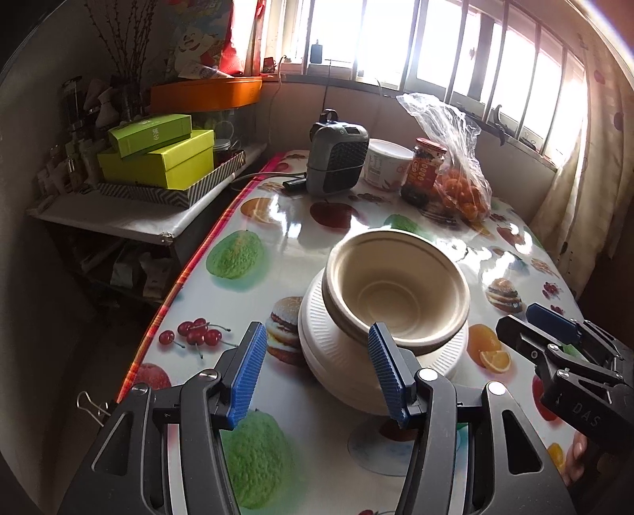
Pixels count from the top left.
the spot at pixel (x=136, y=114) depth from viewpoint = 18.6 in
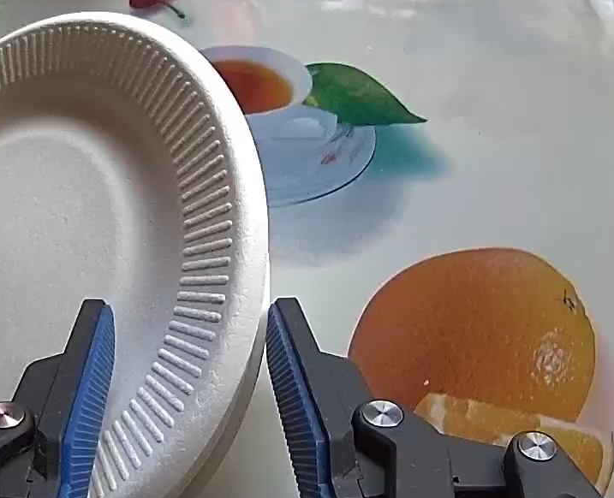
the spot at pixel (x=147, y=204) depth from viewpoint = 5.5 in
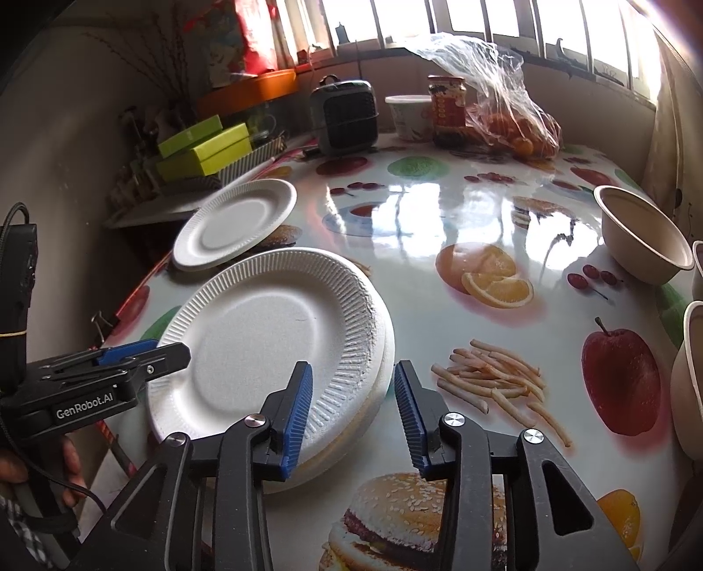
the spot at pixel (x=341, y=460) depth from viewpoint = 4.6 in
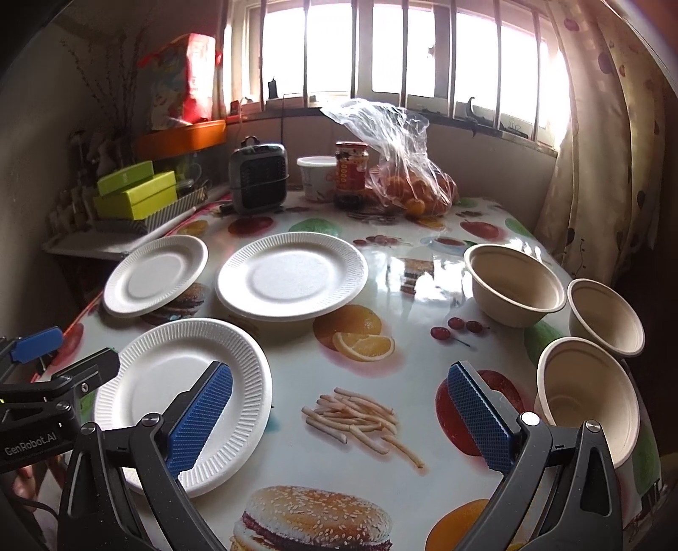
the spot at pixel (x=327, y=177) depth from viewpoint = 19.8 in
